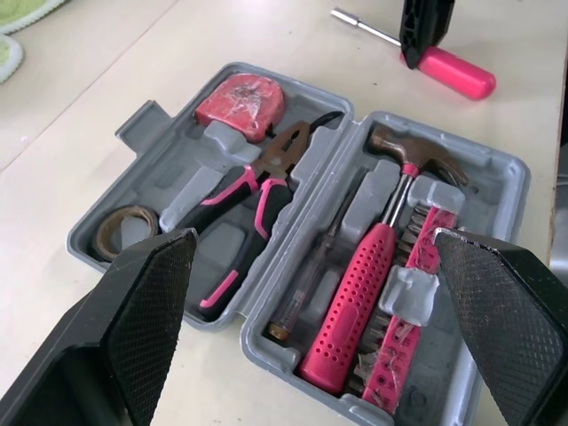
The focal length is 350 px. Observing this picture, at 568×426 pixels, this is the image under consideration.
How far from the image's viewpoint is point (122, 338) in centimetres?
6.1

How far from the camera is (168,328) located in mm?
80

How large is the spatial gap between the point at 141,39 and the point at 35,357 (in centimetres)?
38.6

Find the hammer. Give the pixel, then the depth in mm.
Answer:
[381,267], 209 mm

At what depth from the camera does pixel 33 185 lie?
10.62 inches

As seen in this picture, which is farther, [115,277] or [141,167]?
[141,167]

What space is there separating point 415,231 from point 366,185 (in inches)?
1.74

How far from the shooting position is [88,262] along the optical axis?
21.3cm

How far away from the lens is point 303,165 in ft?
0.810

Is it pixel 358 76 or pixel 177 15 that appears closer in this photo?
pixel 358 76

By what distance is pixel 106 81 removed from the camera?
0.331 metres

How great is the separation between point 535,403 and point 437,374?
0.145m

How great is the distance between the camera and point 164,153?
26.2 cm

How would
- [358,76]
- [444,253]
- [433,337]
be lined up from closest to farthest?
[444,253], [433,337], [358,76]

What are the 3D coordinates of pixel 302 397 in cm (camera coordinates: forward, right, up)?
(19.1, 0.9, -10.1)

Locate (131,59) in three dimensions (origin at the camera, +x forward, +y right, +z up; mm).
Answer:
(346, -154, 154)

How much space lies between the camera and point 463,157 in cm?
25.0

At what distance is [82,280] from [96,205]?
50 mm
